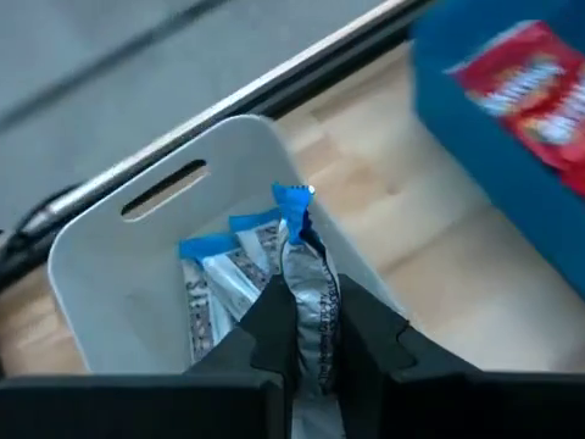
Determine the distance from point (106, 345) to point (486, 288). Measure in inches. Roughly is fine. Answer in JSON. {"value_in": 9}
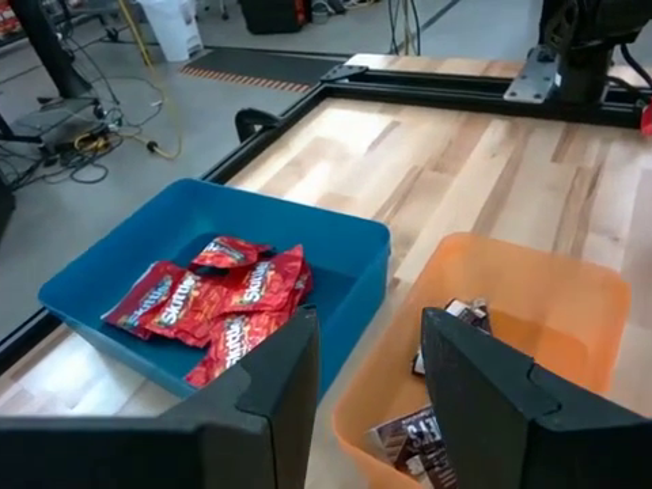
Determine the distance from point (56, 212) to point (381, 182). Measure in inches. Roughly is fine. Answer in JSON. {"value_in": 94}
